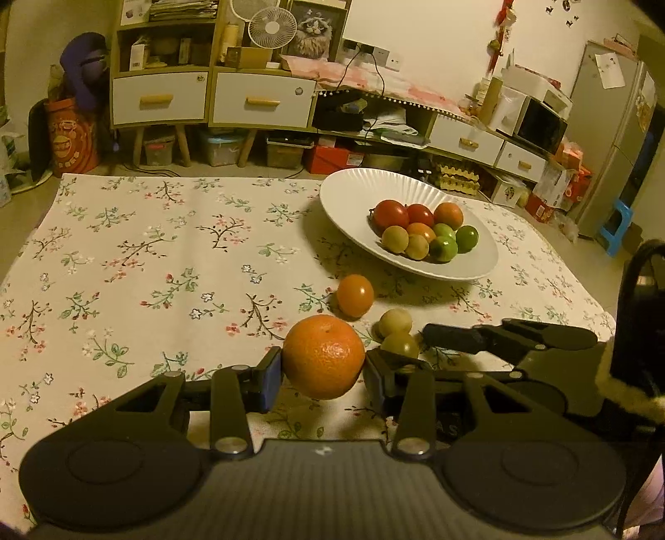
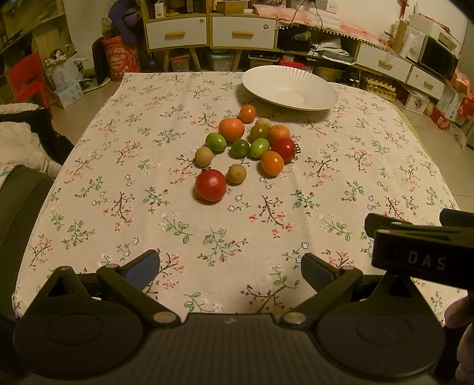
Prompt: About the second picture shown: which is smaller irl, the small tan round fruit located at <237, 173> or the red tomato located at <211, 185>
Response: small tan round fruit

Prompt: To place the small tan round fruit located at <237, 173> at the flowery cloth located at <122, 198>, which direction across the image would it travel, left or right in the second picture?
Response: left

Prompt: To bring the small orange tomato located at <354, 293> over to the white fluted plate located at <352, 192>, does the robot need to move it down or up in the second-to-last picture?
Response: up

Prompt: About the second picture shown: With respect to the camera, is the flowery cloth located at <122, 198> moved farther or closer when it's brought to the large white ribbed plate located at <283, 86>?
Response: farther

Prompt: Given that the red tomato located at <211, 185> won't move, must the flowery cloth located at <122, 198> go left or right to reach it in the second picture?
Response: right

